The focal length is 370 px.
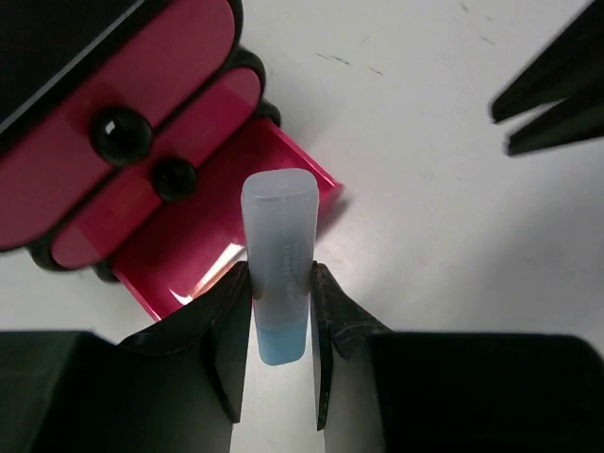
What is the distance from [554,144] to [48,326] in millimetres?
389

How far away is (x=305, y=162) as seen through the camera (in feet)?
0.959

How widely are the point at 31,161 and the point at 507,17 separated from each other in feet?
1.298

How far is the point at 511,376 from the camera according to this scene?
0.103 feet

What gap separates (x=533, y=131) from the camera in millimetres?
117

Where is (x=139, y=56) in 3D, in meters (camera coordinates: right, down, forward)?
(-0.075, -0.084, 0.176)

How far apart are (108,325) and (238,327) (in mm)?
265

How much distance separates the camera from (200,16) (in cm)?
18.6

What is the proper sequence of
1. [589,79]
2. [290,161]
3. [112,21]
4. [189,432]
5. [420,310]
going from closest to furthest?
1. [189,432]
2. [589,79]
3. [112,21]
4. [420,310]
5. [290,161]

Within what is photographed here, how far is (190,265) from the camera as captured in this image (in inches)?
12.38

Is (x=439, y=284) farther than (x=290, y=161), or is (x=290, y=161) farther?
(x=290, y=161)

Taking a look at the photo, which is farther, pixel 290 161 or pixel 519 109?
pixel 290 161

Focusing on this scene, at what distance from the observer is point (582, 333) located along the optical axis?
0.261 meters

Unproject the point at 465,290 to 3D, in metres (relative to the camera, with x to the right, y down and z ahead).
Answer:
(0.131, 0.046, 0.282)

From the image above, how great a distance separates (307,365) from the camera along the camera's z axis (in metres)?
0.286

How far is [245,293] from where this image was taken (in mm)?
123

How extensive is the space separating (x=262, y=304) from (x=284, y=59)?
11.58 inches

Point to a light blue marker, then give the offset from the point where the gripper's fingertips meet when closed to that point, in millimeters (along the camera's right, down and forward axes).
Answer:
[280,236], offset (1, -15, -22)
